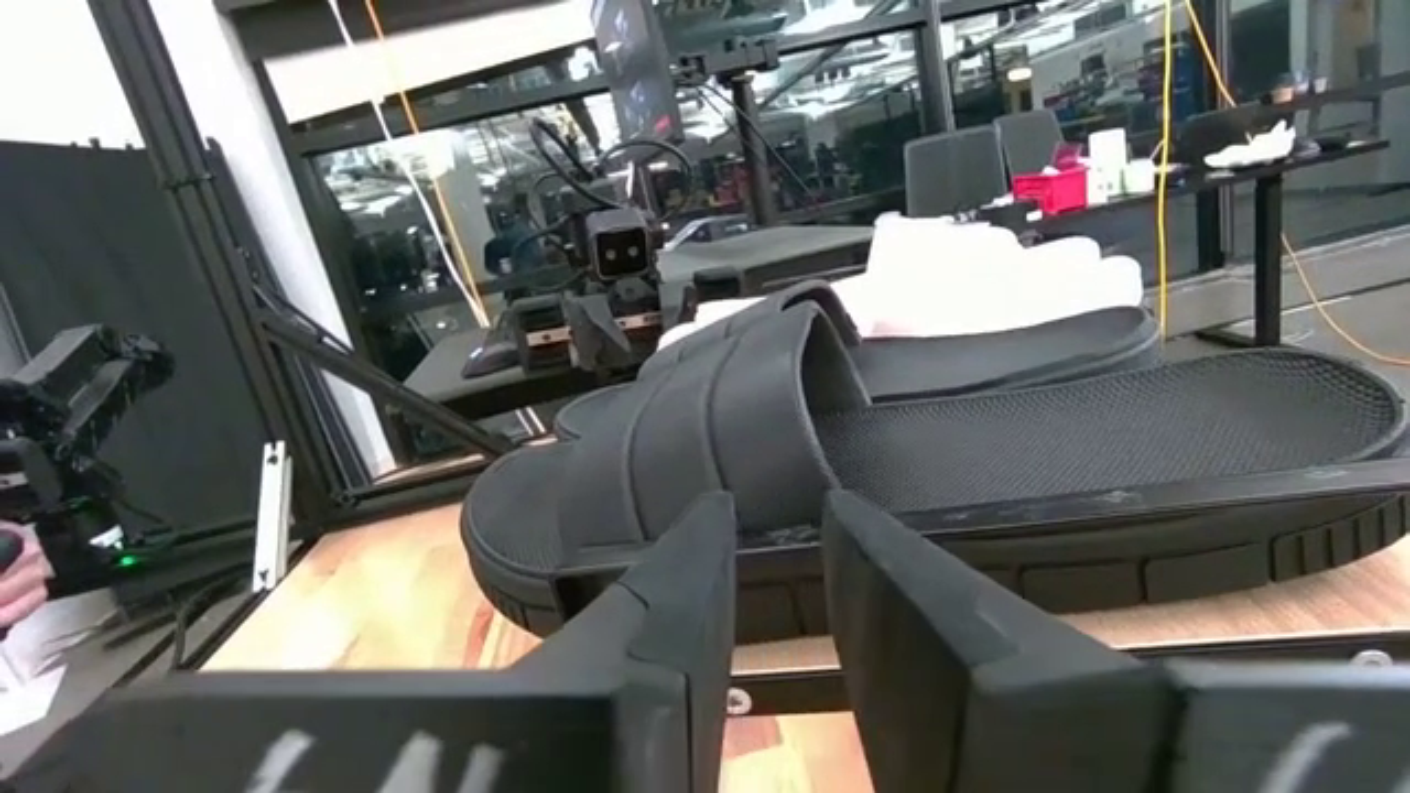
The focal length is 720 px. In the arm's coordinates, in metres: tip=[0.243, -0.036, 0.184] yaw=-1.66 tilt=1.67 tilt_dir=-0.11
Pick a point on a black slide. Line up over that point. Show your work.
Black slide: pixel (1129, 518)
Spot straight below the gripper: (830, 749)
Gap right in the image ≈ 0.070 m
Gap up in the image ≈ 0.035 m
Image right, in the arm's axes = (cos(yaw), sin(yaw)) = (cos(-1.66), sin(-1.66)) = (-0.089, -0.996)
Image up, in the arm's axes = (-sin(yaw), cos(yaw)) = (0.996, -0.089)
Move = gap right × image right + gap up × image up = 0.070 × (-0.089, -0.996) + 0.035 × (0.996, -0.089) = (0.029, -0.073) m
New position = tip + move = (0.243, -0.036) + (0.029, -0.073) = (0.272, -0.109) m
Distance to move = √(0.029² + (-0.073)²) = 0.079 m
Lined up already (within 0.02 m)? 0.079 ≥ 0.02, so no
